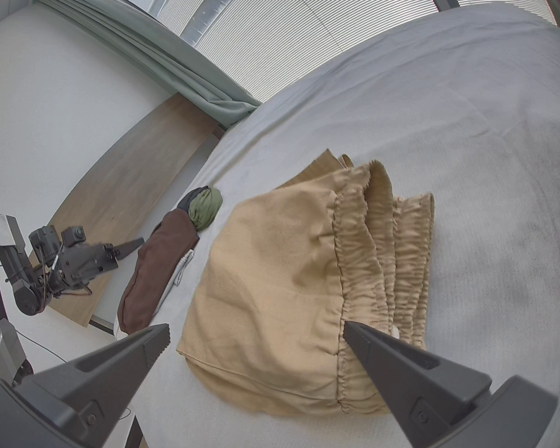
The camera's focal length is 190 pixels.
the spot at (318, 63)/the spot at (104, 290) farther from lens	spot at (318, 63)
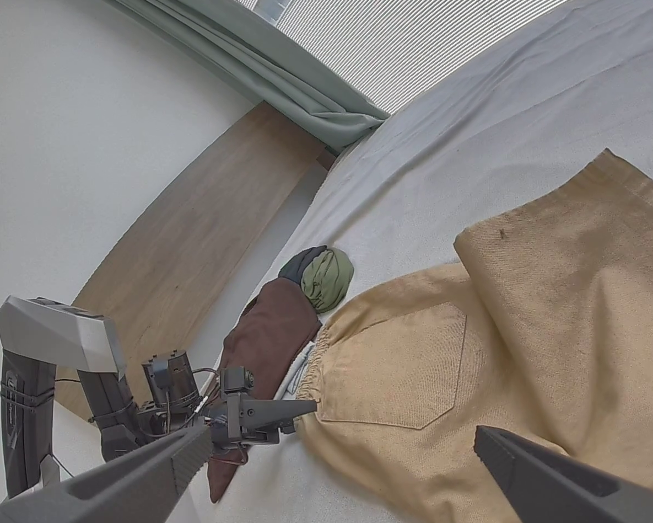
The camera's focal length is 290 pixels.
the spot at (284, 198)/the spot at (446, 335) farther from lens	spot at (284, 198)
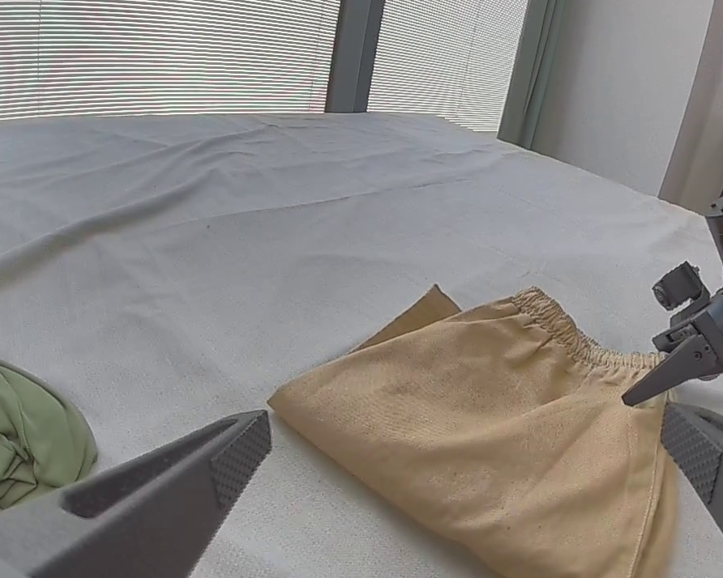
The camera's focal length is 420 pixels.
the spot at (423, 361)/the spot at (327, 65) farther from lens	spot at (327, 65)
